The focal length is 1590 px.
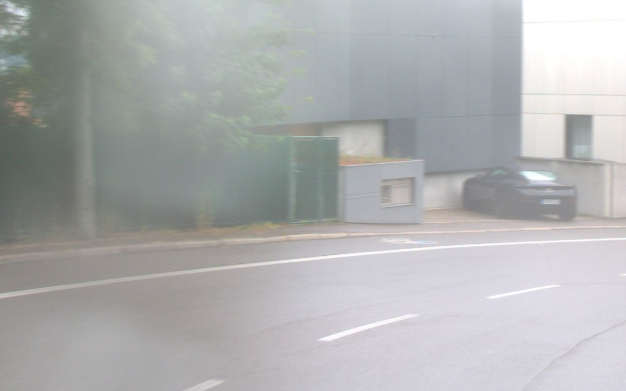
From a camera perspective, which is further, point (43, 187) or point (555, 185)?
point (555, 185)

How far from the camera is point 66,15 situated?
77.9ft

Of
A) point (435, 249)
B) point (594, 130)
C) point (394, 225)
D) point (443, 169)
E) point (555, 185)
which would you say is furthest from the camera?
point (594, 130)

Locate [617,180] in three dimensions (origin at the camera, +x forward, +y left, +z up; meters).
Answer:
(40.94, -7.83, 0.38)

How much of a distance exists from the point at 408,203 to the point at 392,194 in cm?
64

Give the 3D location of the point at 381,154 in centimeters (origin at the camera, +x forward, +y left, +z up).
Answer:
(4009, -173, 104)

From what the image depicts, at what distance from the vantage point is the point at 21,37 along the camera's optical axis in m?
28.3

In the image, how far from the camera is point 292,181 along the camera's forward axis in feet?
102

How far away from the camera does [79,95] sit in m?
26.2

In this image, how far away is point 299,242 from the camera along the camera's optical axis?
27963 mm

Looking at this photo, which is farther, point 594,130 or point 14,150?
point 594,130

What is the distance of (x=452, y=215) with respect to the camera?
39628 millimetres

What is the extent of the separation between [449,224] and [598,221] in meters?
5.34

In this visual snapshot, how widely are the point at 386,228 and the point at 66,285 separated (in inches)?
566

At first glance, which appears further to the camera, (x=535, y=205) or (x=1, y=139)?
(x=535, y=205)

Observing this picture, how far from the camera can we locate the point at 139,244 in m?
23.9

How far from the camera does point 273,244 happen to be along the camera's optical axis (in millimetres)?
26993

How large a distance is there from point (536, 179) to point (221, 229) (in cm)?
1247

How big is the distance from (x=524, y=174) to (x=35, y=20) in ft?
59.7

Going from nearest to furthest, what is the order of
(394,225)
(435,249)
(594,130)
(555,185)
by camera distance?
(435,249) < (394,225) < (555,185) < (594,130)

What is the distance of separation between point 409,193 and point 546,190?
5.45 metres

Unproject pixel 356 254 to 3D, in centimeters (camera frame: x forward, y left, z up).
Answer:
(2571, -71, -94)

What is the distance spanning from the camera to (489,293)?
792 inches
